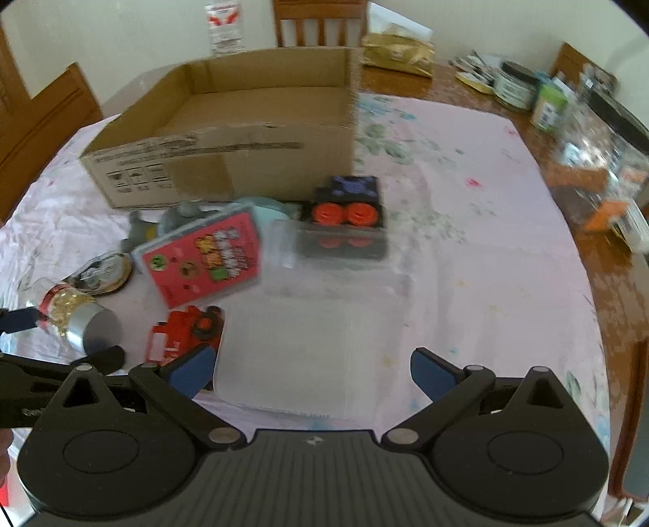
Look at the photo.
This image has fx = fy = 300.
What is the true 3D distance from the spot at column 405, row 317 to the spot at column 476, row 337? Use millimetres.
55 millimetres
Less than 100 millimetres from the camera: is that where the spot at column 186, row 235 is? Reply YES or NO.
NO
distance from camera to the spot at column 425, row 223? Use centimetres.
23.8 centimetres
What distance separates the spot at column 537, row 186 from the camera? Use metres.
0.267 metres
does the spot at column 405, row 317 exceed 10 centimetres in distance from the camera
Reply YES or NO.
YES
